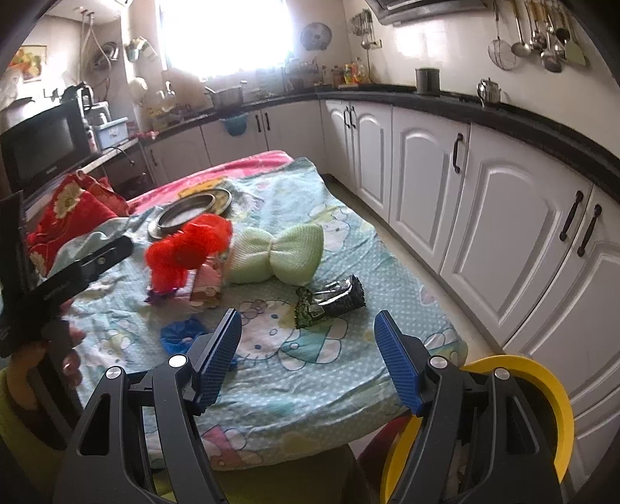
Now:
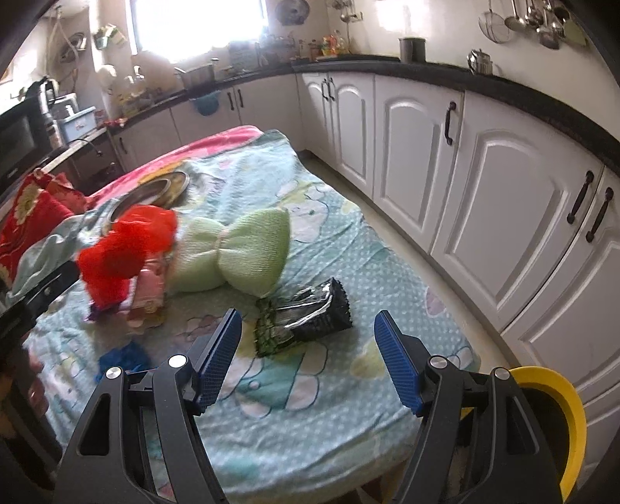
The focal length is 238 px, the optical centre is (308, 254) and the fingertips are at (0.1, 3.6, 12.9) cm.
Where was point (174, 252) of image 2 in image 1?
[230, 252]
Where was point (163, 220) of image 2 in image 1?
[225, 226]
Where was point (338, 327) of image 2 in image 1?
[356, 305]
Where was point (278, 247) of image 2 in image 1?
[315, 251]
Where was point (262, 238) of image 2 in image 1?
[304, 244]
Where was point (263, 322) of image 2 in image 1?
[302, 303]
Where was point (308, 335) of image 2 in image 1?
[335, 311]
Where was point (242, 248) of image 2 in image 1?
[289, 250]
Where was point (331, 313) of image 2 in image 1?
[352, 295]
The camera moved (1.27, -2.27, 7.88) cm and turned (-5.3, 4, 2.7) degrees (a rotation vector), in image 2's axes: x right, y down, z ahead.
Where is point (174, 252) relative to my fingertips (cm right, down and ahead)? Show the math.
Match in image 1: (230, 252)
Lens distortion: too large to triangulate
Depth by eye ≈ 22.0 cm
Right of the camera ≈ -13.9 cm
Down from the camera ≈ -0.2 cm
From the fingertips = (right, down, depth) - fingertips = (-13.9, -0.2, 22.0) - (0.1, 3.6, 12.9) = (-14.0, -3.8, 9.1) cm
Between the fingers? no
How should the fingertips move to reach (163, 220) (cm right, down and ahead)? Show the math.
Match in image 1: (225, 226)
Lens distortion: too large to triangulate
Depth by eye ≈ 20.3 cm
Right of the camera ≈ -14.3 cm
Down from the camera ≈ -3.4 cm
From the fingertips = (right, down, depth) - fingertips = (-14.3, -3.4, 20.3) - (0.1, 3.6, 12.9) = (-14.4, -7.0, 7.4) cm
Between the fingers? no
